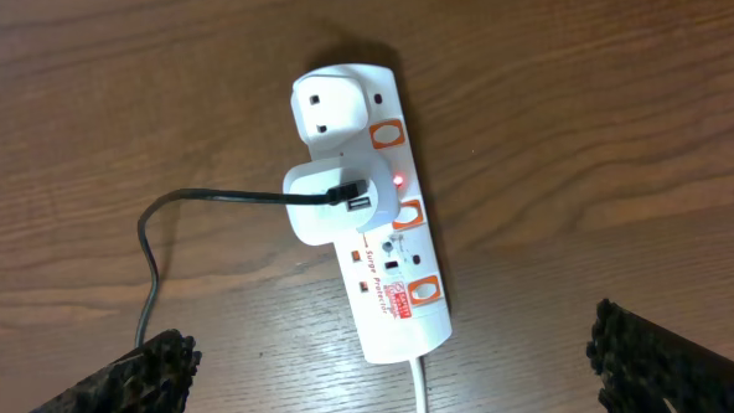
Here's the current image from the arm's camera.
Not the pixel distance, the real one: how far is the spot at pixel <698, 47> from the strip seen at <378, 247>? Answer in cm. Round it. Approximately 25 centimetres
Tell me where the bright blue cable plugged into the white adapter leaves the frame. The cable plugged into the adapter is black, not blue, and it runs down toward the lower left, where it passes behind the gripper finger.
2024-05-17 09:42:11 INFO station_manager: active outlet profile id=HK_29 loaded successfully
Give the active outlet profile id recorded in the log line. The active outlet profile id is HK_29.
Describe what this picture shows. A white power strip with two white plugs in it, one with a black cable attached, lies on a brown wood-grain surface between two dark, textured gripper fingers.
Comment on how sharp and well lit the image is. The image is fairly sharp and evenly lit, with soft shadows.
